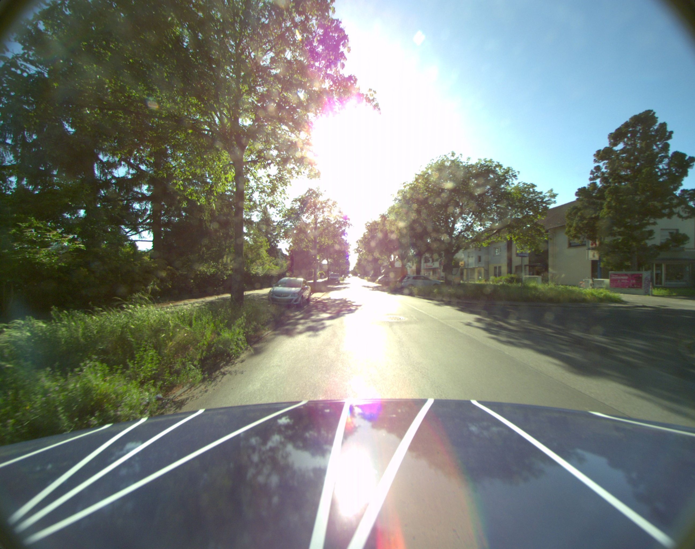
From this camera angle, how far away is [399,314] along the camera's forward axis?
1024 cm

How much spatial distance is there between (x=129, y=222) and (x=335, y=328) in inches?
673

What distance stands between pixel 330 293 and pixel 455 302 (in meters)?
11.7

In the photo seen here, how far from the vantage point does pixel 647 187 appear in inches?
646

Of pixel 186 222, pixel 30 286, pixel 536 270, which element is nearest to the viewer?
pixel 30 286

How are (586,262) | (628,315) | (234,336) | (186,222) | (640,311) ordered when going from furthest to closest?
(586,262) > (186,222) > (640,311) > (628,315) > (234,336)

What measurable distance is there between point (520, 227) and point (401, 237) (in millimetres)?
10362

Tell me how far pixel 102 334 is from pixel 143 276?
8725 mm

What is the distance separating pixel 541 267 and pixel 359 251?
26372mm

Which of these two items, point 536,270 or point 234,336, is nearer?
point 234,336

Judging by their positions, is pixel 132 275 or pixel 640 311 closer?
pixel 132 275

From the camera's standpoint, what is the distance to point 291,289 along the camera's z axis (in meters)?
12.4

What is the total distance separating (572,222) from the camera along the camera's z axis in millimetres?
20701

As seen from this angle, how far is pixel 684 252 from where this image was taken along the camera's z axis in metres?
22.4

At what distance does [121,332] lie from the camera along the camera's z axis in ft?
13.1

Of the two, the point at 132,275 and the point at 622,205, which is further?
the point at 622,205

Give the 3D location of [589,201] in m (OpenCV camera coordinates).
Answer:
(20.98, -6.57, 21.28)

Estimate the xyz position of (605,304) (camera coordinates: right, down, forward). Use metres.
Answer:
(13.60, 1.46, 12.92)

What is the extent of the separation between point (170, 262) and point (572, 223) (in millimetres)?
31567

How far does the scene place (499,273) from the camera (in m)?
38.8

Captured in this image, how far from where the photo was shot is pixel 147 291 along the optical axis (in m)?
10.7

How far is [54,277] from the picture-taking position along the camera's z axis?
24.4ft

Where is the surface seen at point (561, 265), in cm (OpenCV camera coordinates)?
(2274, -124, 2611)
